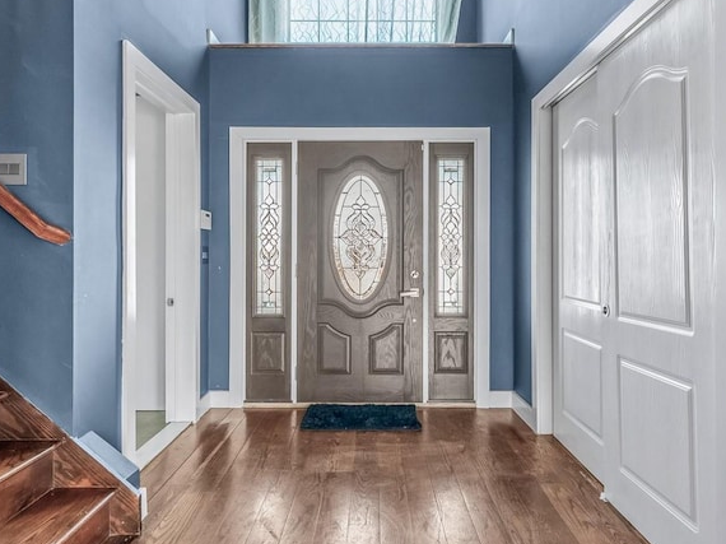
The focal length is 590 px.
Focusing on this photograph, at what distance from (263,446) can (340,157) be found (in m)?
2.11

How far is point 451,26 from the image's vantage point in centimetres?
524

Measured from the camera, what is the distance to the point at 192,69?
3.96 metres

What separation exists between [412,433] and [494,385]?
0.95 meters

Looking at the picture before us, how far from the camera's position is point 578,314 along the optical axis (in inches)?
125

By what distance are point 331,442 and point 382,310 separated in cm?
117

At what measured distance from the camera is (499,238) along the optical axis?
4.33 metres

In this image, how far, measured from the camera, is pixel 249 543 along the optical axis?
225 cm

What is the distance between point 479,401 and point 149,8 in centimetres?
332

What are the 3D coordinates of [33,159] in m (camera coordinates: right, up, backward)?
(-1.30, 0.44, -2.31)

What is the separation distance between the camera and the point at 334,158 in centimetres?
435

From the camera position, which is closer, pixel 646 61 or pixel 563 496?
pixel 646 61

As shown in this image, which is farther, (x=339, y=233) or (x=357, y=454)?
(x=339, y=233)

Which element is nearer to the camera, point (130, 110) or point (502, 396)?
point (130, 110)

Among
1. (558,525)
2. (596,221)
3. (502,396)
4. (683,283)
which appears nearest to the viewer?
(683,283)

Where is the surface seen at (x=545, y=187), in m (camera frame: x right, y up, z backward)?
(1.13, 0.52, -3.66)

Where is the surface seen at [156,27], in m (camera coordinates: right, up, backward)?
(-1.14, 1.34, -3.22)

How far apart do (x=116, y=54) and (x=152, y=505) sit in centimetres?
205

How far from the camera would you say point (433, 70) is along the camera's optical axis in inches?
170

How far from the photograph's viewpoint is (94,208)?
2489 millimetres

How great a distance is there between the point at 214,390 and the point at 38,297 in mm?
2189

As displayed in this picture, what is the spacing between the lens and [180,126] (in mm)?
3920

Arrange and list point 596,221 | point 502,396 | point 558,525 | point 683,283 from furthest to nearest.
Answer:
point 502,396 → point 596,221 → point 558,525 → point 683,283
